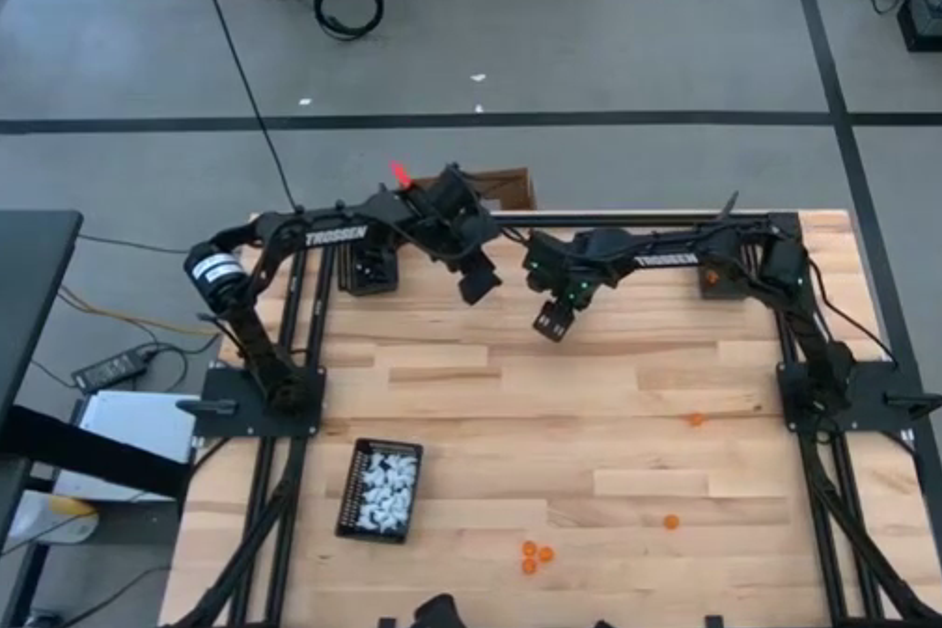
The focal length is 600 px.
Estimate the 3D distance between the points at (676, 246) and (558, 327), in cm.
28.4
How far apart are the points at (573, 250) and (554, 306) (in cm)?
16.0
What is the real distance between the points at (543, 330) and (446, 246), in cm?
21.2
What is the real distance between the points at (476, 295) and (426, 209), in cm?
15.6
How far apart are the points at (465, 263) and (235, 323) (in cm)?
35.4
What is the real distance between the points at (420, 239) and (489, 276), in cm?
12.0
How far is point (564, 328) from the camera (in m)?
1.003
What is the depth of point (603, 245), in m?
0.859
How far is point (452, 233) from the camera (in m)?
0.944
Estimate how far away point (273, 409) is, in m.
0.932
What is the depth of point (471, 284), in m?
0.942
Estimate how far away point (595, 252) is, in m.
0.857
